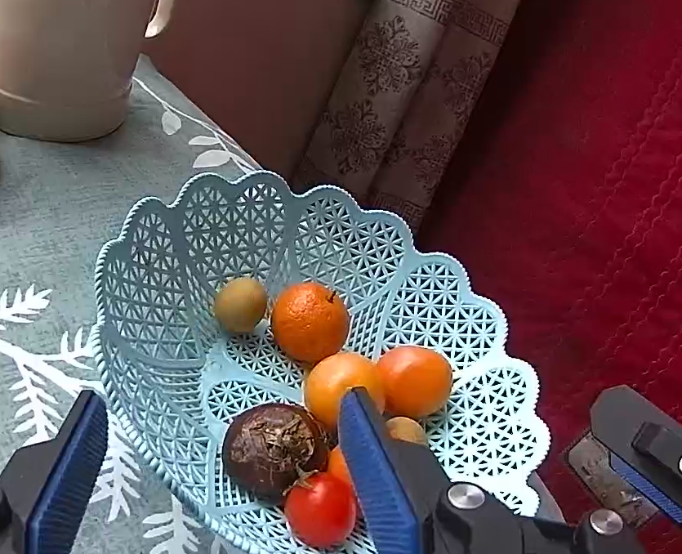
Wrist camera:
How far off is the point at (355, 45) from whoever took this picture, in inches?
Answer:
33.9 in
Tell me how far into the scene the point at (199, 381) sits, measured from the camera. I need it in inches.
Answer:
8.6 in
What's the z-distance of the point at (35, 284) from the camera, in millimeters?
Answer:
206 mm
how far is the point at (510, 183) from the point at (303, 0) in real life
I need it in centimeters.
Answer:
52.7 cm
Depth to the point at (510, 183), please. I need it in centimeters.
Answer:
96.6 cm
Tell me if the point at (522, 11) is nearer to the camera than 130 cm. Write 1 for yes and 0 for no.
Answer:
1
